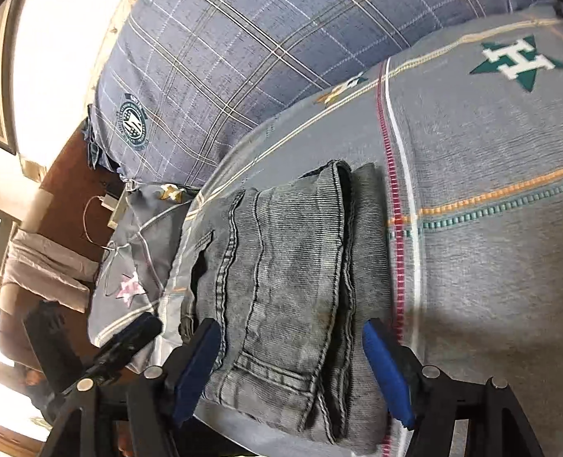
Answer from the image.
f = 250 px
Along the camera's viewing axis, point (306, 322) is 14.9cm out.
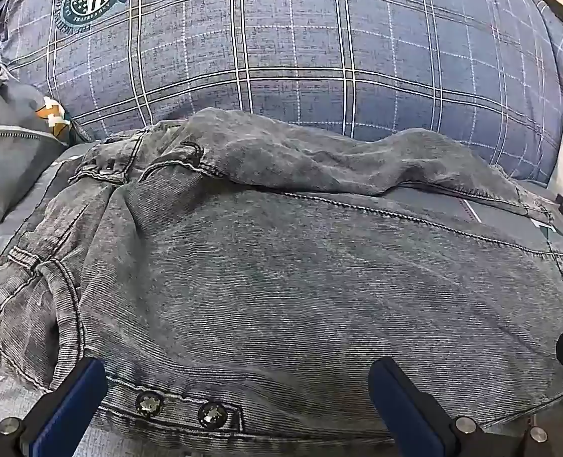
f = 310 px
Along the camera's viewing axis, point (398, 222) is 25.0cm out.
